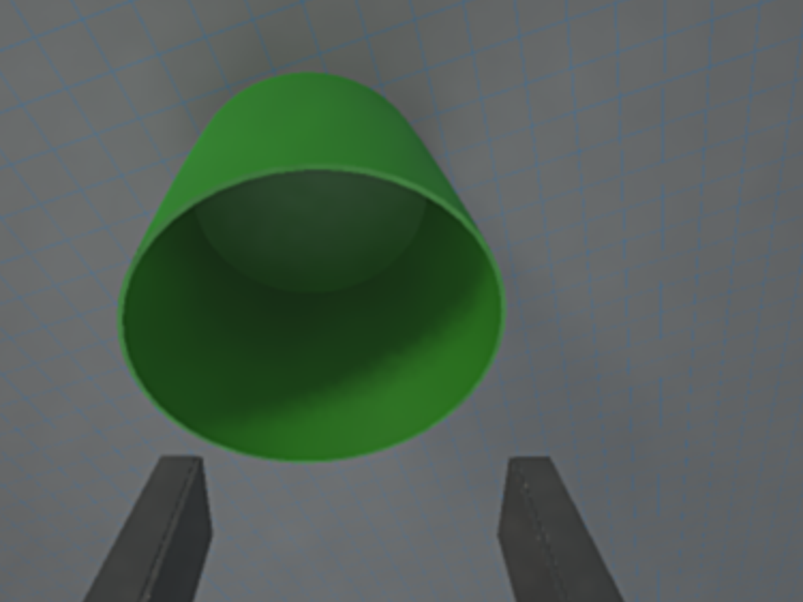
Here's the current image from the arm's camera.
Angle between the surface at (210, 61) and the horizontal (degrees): 0
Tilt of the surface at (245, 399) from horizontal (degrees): 89
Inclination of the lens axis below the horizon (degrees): 51
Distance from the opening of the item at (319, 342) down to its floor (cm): 8.4
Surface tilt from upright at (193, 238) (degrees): 4
